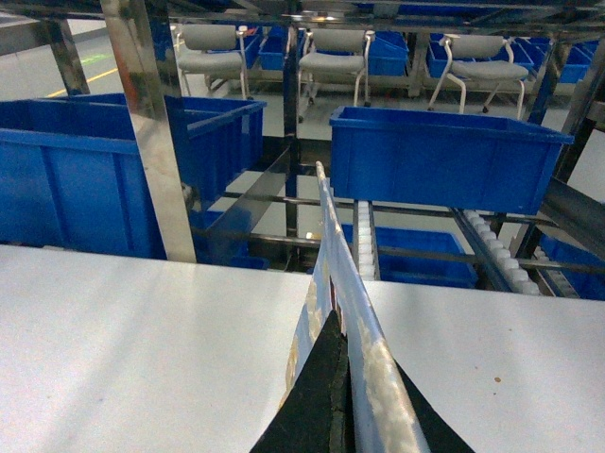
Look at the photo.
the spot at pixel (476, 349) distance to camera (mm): 354
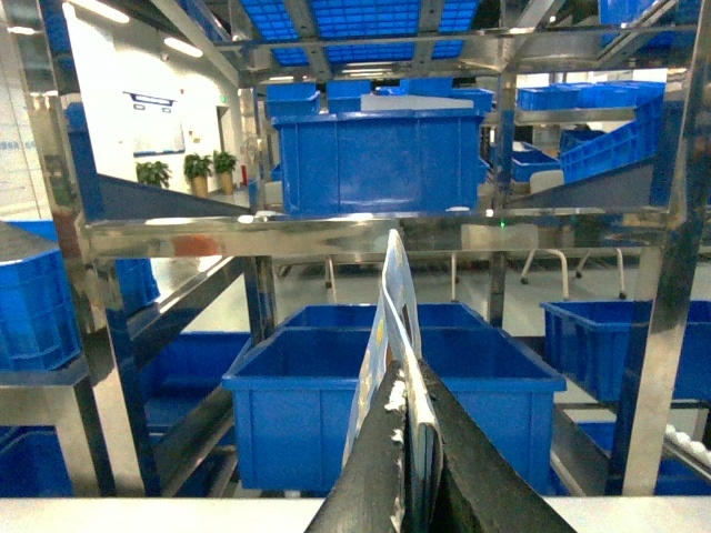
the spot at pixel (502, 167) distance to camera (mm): 1130
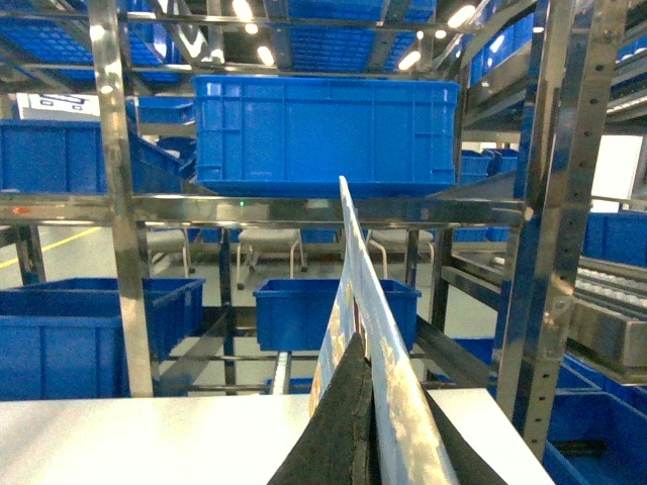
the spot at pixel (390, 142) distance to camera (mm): 635
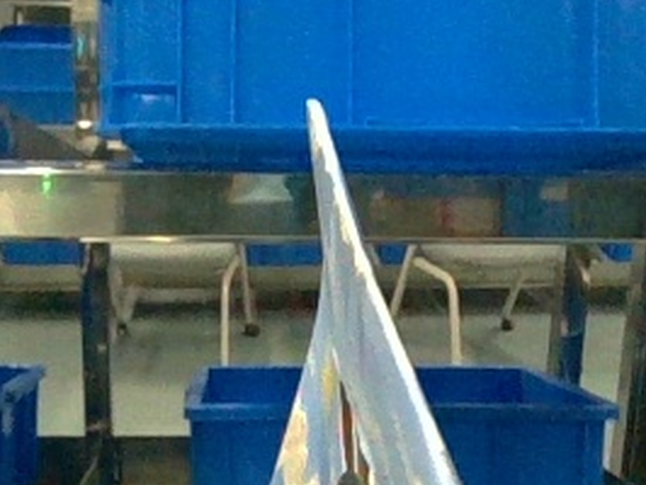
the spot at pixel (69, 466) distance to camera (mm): 1292
